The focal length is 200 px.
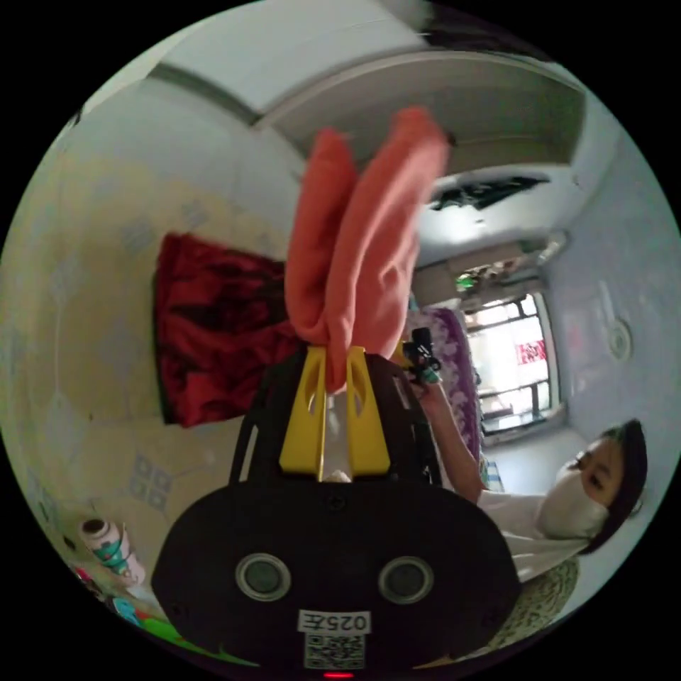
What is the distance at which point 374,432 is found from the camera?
74mm

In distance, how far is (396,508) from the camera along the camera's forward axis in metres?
0.043

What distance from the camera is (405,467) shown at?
0.061m

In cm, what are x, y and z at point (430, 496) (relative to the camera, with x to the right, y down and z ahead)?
(2.5, 4.3, 4.5)

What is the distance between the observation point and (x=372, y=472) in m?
0.061

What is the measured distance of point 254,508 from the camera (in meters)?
0.042

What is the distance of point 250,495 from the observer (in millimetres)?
45

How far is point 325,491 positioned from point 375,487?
0.048ft

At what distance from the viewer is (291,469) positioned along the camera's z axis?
0.060m

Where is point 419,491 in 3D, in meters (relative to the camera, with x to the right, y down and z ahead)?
(0.022, 0.042, 0.047)

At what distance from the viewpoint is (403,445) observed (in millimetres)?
68

